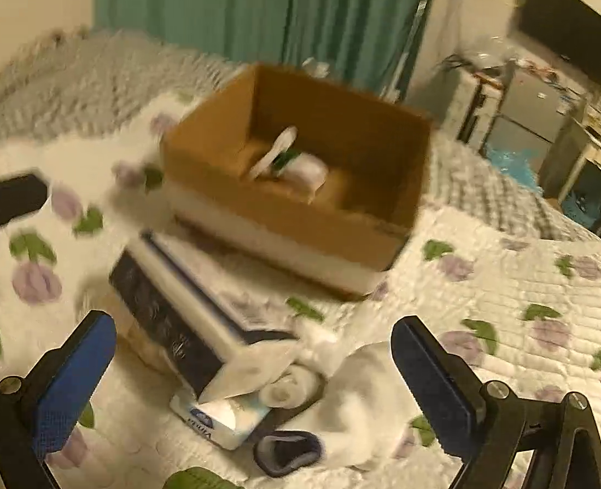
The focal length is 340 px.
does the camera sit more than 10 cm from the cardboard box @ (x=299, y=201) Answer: Yep.
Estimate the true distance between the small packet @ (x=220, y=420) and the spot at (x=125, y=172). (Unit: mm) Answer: That's roughly 311 mm.
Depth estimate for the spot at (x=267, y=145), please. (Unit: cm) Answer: Around 42.6 cm.
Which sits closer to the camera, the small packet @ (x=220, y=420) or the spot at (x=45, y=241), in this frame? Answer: Pretty sure it's the small packet @ (x=220, y=420).
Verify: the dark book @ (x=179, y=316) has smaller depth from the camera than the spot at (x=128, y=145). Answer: Yep.
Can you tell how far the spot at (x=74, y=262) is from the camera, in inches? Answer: I'd say 10.2 in.
